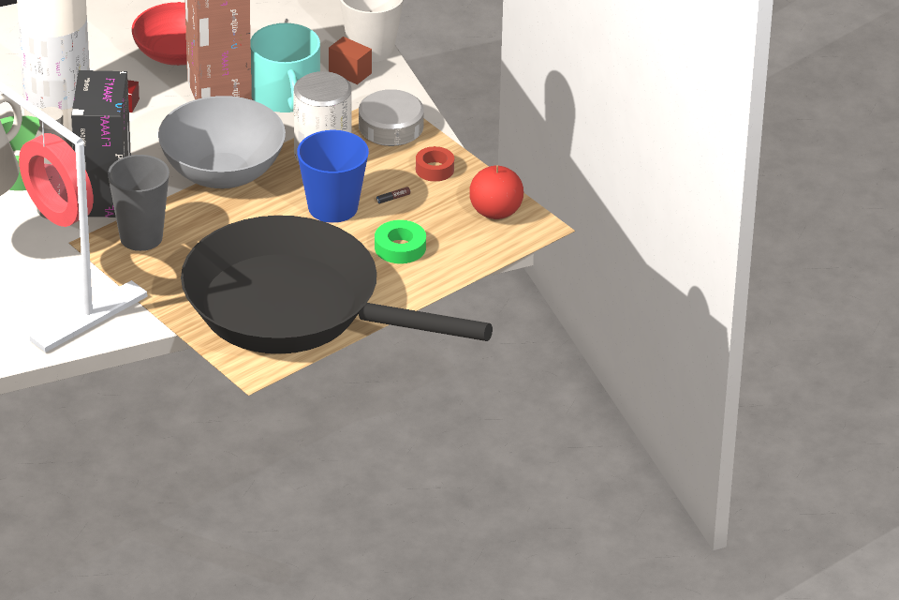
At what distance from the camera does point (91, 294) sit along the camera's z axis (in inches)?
182.93

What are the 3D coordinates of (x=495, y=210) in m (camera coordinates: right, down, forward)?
(0.058, -0.113, 4.810)

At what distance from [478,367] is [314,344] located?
3.119 feet

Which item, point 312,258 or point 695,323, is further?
point 695,323

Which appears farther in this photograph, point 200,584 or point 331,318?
point 200,584

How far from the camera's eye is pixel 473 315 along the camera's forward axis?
5646 mm

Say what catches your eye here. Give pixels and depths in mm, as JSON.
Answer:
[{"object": "box", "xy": [101, 129], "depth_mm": 4745}]

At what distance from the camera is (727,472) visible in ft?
16.976

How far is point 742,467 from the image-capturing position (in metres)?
5.395

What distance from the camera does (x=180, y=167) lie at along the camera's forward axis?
4.834 meters

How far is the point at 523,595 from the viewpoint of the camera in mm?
5183

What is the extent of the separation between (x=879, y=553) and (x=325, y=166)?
997mm

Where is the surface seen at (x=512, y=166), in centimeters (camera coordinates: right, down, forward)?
(9.4, -19.8, 567.8)

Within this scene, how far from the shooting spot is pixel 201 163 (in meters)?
4.917

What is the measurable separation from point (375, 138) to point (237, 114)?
181mm

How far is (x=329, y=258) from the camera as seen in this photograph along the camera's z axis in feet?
15.609

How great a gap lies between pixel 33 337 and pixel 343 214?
446 mm

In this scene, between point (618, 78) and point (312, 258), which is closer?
point (312, 258)
